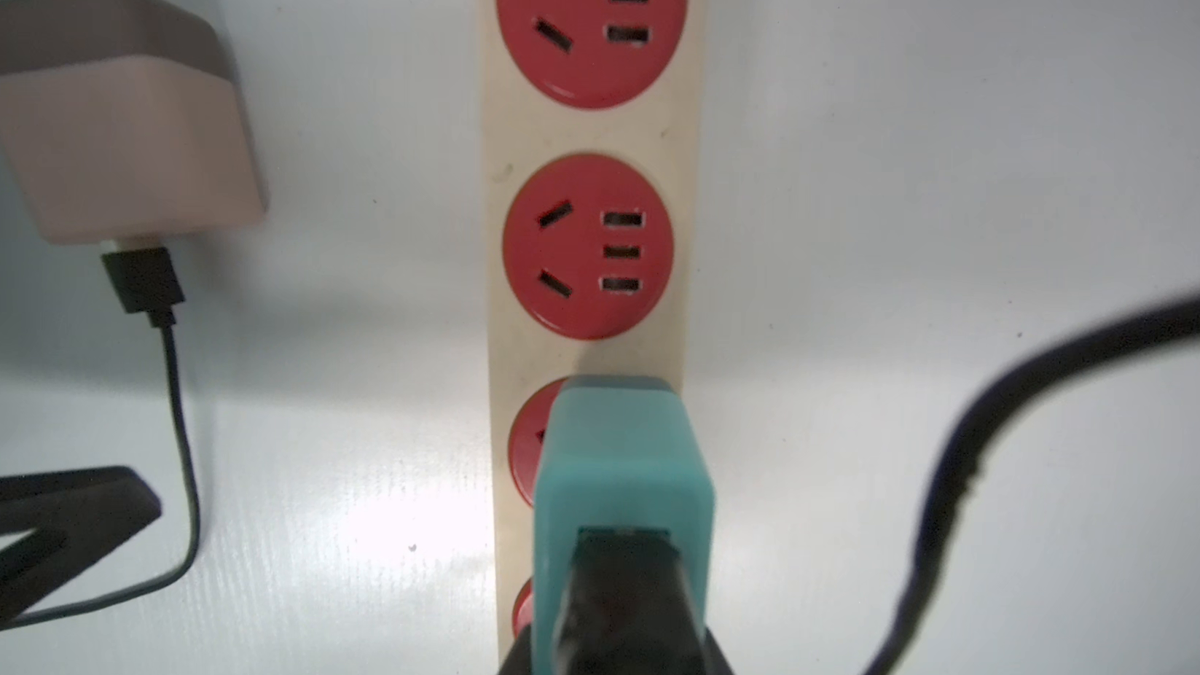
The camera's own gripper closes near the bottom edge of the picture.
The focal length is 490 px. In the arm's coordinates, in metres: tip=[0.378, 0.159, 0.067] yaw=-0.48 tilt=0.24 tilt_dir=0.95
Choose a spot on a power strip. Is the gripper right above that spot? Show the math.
Power strip: at (539, 131)
Where the gripper would land: (609, 497)
Gap right in the picture ≈ -0.017 m
Gap up in the picture ≈ 0.093 m
Picture right, in the arm's axes = (cos(yaw), sin(yaw)) = (cos(-0.48), sin(-0.48)) = (0.887, -0.462)
Picture up, in the arm's axes = (-sin(yaw), cos(yaw)) = (0.462, 0.887)
Move = gap right × picture right + gap up × picture up = -0.017 × (0.887, -0.462) + 0.093 × (0.462, 0.887) = (0.028, 0.090) m
New position = tip + move = (0.378, 0.159) + (0.028, 0.090) = (0.406, 0.249) m
Distance to move = √(0.028² + 0.090²) = 0.094 m
Lined up (within 0.02 m)? 0.094 ≥ 0.02, so no
